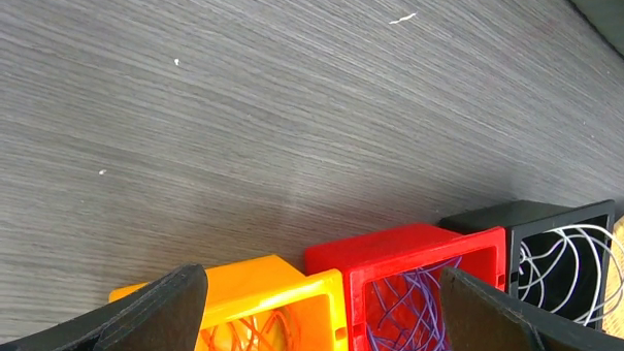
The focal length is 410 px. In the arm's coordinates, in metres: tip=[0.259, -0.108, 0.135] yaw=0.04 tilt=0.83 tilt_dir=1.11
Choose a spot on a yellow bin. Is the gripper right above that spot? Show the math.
Yellow bin: at (258, 286)
Going straight down, the gripper lands at: (233, 226)
Error right in the picture ~ -0.006 m, ignoring height (the point only appears right of the landing spot because of the viewpoint)
Error up in the picture ~ -0.020 m
Picture right, in the arm's axes = (cos(yaw), sin(yaw)) = (cos(0.04), sin(0.04)) = (0.999, 0.040)
Picture up, in the arm's axes = (-sin(yaw), cos(yaw)) = (-0.040, 0.999)
Move = error right * picture right + error up * picture up = -0.006 * (0.999, 0.040) + (-0.020) * (-0.040, 0.999) = (-0.005, -0.020) m
Goal = tip + move = (0.259, -0.108) + (-0.005, -0.020) = (0.254, -0.128) m
Distance to move = sqrt((-0.005)**2 + (-0.020)**2) = 0.021 m
Lined up (within 0.02 m)? 0.021 >= 0.02, so no
